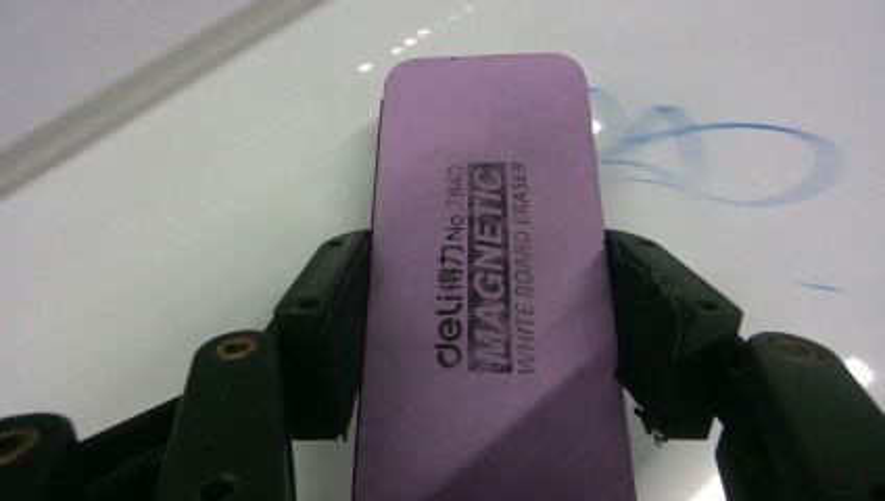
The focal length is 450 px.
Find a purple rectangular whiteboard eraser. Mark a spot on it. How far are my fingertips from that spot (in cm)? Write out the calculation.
Where the fingertips would meet: at (481, 280), depth ~ 11.4 cm
Purple rectangular whiteboard eraser: at (493, 422), depth ~ 7.7 cm
Forward = object depth - fingertip depth = 7.7 - 11.4 = -3.7 cm
Right of the fingertips ~ -0.1 cm
Down from the fingertips ~ 2.2 cm
Total distance = sqrt(forward**2 + right**2 + down**2) = sqrt((-3.7)**2 + (-0.1)**2 + 2.2**2) = 4.3 cm
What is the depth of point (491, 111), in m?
0.098
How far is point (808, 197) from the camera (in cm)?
12.5
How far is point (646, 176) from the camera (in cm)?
13.1
